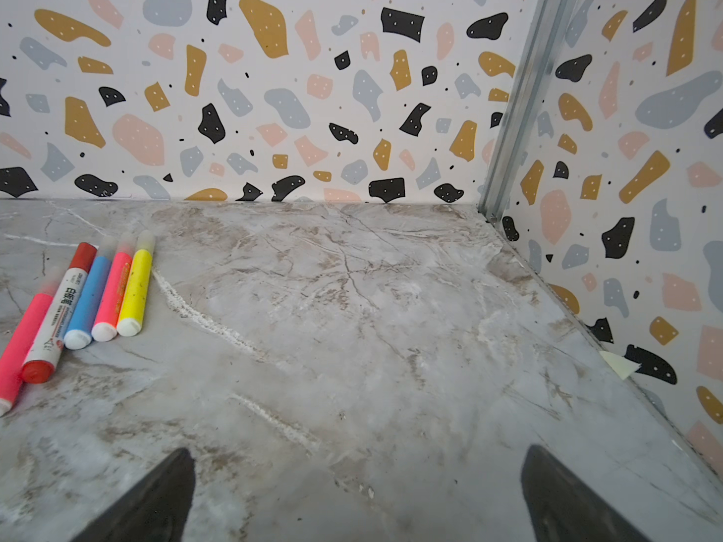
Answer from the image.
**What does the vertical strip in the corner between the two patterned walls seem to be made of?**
Silver-coloured metal

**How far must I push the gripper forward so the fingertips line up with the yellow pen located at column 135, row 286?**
18.7 centimetres.

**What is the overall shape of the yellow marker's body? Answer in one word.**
Cylindrical

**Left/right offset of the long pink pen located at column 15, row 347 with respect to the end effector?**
Left 22.9 centimetres.

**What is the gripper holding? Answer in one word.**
Nothing

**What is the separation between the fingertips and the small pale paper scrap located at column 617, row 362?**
30.2 centimetres.

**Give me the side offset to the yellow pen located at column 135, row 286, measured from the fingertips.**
Left 18.6 centimetres.

